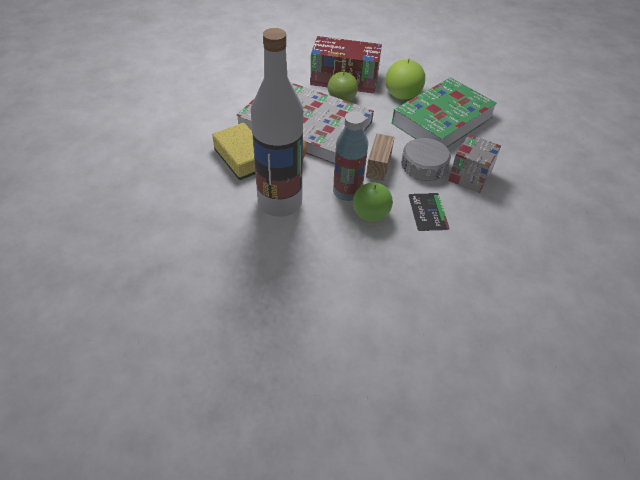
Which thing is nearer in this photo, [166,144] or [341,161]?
[341,161]

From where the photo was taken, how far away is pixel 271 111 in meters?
0.741

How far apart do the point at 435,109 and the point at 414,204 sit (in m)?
0.236

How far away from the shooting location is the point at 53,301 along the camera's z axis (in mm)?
767

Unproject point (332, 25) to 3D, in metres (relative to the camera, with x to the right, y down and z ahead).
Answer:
(0.030, -0.523, 1.311)

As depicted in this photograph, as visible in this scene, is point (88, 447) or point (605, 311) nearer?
point (88, 447)

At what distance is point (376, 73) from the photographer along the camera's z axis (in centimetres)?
109.2

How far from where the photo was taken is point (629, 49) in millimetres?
1283

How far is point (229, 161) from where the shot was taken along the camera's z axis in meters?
0.945

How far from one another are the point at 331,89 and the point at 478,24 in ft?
1.688

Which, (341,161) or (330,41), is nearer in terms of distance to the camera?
(341,161)

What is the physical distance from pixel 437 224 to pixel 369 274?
0.159m

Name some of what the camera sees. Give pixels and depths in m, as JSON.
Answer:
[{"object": "book", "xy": [444, 112], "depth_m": 1.035}, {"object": "block", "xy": [379, 157], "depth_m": 0.931}]

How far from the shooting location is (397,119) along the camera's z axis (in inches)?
41.23

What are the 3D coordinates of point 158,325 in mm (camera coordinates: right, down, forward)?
(-225, 119, 748)

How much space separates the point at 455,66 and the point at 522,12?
344mm

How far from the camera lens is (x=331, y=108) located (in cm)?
104.4

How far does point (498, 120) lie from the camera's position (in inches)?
42.61
